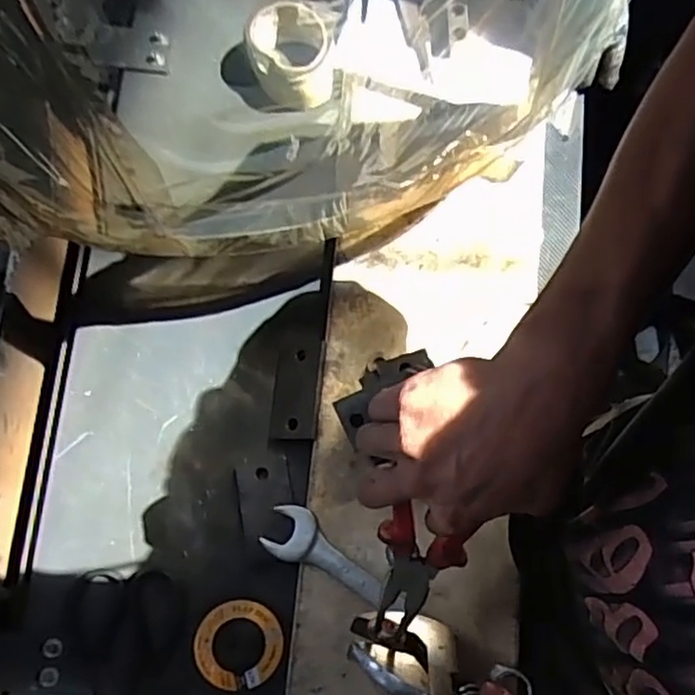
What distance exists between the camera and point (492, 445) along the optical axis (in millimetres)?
313

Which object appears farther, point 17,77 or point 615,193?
point 17,77

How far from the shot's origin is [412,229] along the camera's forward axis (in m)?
0.678

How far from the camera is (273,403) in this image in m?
0.650

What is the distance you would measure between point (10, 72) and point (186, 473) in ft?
1.156

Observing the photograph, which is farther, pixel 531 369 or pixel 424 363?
pixel 424 363

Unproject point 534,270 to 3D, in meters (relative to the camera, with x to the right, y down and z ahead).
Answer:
(0.196, -0.075, 0.665)

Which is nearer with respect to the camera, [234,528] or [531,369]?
[531,369]

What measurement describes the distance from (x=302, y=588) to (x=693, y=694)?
0.376 m

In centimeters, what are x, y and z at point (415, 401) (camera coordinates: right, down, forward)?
(3.7, 3.0, 33.2)

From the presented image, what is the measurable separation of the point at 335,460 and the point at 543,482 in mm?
312

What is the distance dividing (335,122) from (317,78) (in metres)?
0.046

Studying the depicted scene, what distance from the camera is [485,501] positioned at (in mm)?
321

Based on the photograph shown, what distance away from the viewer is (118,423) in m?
0.657

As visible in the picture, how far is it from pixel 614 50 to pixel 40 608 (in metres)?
0.807

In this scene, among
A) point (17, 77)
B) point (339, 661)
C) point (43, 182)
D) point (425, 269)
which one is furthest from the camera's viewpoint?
point (425, 269)

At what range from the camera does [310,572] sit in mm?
575

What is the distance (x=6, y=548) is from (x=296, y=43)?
62.0 cm

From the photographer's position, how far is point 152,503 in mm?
630

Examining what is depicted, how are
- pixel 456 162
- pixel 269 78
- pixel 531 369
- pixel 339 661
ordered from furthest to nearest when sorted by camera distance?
1. pixel 269 78
2. pixel 456 162
3. pixel 339 661
4. pixel 531 369

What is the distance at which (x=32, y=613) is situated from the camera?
595mm

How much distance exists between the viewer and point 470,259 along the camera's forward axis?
671mm

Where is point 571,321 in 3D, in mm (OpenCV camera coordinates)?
(107, -11, 299)
